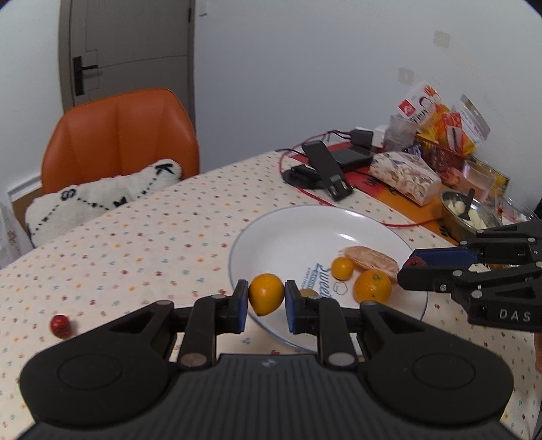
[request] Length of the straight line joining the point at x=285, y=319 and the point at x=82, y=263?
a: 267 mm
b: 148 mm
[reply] a
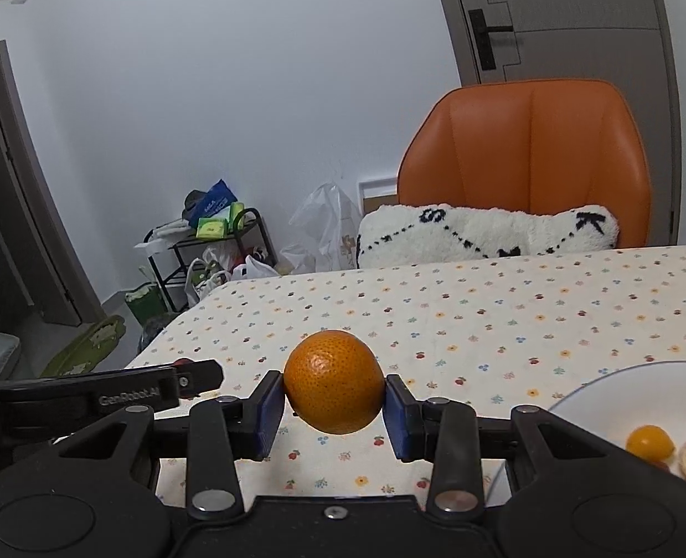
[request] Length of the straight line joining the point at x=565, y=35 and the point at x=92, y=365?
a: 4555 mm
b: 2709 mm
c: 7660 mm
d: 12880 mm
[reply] b
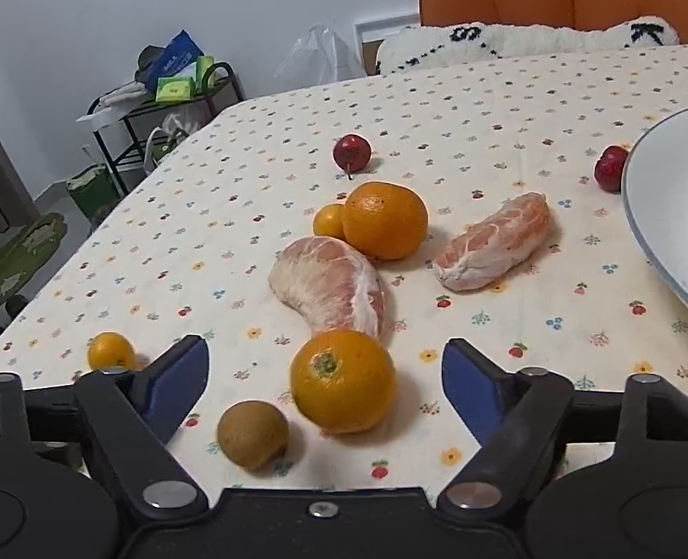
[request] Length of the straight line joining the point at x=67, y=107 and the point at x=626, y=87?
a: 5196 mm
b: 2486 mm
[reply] b
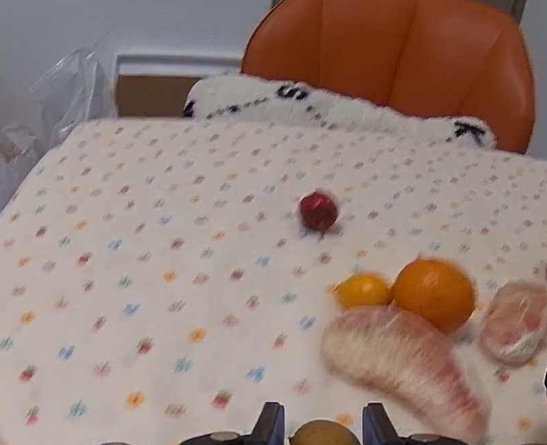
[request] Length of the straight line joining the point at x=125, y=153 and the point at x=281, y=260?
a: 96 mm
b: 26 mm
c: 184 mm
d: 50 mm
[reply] c
